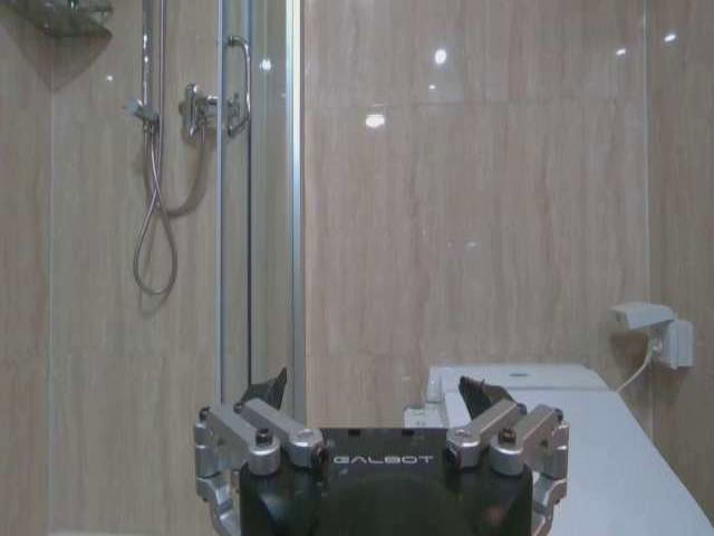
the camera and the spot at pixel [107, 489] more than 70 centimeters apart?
Yes.
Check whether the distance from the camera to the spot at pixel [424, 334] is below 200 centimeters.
Yes.
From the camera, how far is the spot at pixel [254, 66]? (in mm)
781 millimeters.
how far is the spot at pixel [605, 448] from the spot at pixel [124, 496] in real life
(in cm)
120.7 centimeters.
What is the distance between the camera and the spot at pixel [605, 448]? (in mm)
589 millimeters.
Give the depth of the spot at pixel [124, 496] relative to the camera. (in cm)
103.4 centimeters.
